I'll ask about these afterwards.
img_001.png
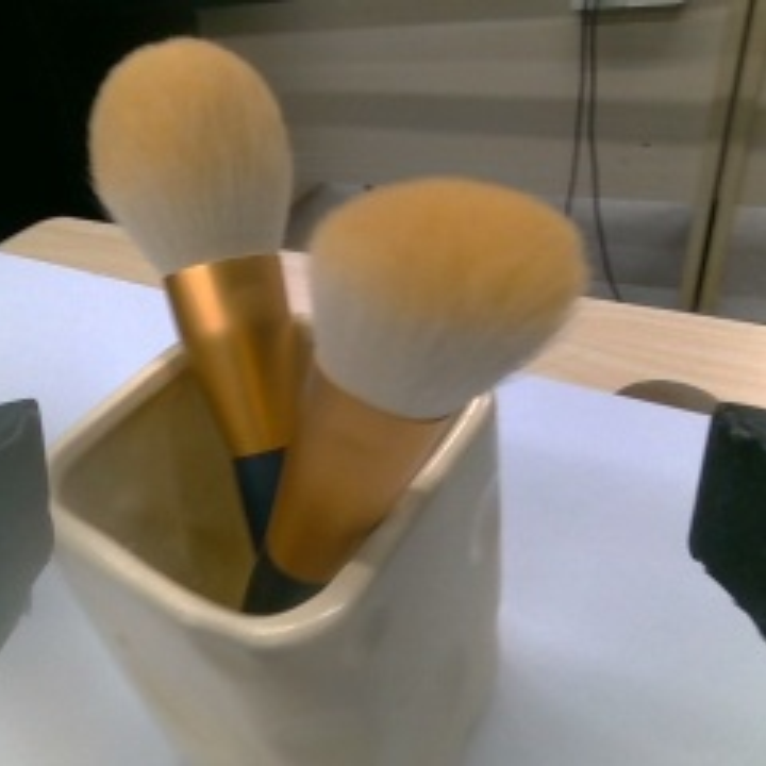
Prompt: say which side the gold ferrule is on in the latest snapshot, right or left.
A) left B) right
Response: A

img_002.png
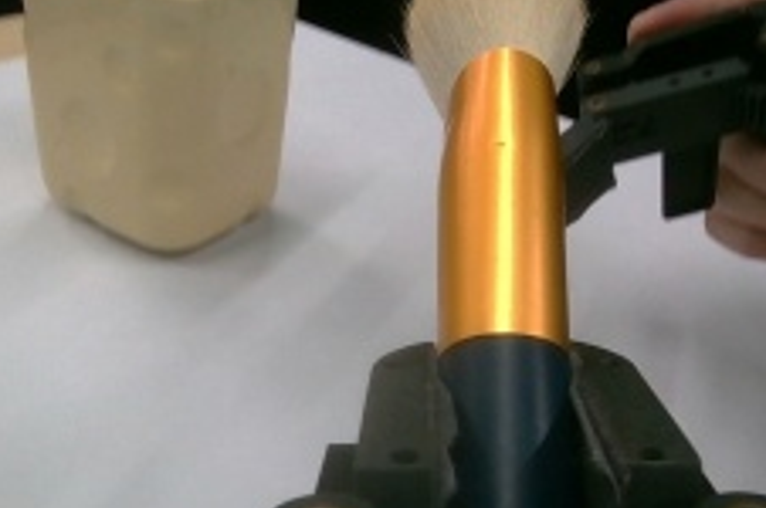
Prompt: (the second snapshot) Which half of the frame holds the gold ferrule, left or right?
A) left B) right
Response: B

